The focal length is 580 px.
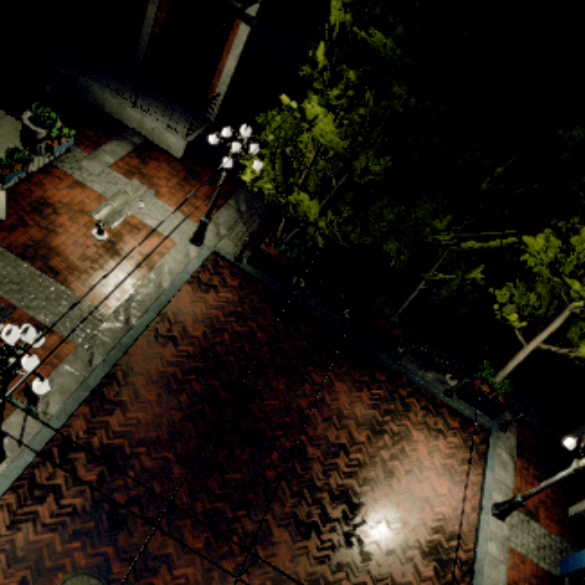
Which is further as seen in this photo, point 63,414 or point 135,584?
point 63,414

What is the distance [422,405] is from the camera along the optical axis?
656 inches

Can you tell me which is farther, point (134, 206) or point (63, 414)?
point (134, 206)

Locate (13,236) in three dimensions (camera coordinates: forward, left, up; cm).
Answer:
(1380, 683, 134)

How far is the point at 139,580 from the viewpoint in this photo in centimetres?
952

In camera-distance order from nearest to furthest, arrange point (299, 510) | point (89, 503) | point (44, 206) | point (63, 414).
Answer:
point (89, 503)
point (63, 414)
point (299, 510)
point (44, 206)

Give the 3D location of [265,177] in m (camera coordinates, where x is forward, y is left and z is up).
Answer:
(14.97, 0.75, 2.74)

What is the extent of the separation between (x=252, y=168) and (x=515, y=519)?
1128 centimetres

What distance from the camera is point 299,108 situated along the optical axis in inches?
543

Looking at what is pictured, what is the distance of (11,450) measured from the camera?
393 inches

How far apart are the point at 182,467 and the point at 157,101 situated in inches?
526

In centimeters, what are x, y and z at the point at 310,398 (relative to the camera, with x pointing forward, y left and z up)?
(1480, -43, -278)

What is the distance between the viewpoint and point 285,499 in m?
12.2

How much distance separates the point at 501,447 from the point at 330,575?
7525 millimetres

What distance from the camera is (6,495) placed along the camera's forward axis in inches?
373

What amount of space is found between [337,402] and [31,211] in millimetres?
9341

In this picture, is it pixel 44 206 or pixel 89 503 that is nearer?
pixel 89 503

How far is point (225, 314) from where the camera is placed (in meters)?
15.6

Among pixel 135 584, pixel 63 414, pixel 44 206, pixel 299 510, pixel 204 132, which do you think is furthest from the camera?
pixel 204 132

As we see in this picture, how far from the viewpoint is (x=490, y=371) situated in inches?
692

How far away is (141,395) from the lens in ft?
40.7

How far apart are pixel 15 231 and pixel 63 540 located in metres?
7.96

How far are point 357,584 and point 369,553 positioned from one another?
0.86 metres
